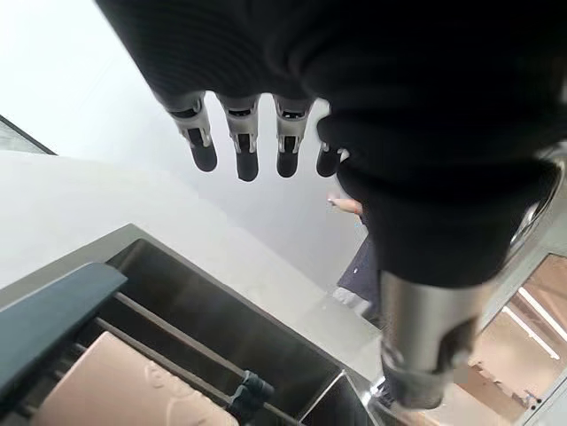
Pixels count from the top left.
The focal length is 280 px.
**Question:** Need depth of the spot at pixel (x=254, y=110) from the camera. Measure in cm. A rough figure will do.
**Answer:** 13 cm

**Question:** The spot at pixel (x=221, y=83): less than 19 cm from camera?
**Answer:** yes

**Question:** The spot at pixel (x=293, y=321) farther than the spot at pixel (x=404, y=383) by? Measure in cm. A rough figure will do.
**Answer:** 45 cm

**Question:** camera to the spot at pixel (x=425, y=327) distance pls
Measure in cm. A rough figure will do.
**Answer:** 7 cm

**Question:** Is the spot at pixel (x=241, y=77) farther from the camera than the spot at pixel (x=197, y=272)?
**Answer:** no

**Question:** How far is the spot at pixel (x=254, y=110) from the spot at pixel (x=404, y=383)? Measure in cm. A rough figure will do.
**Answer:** 12 cm

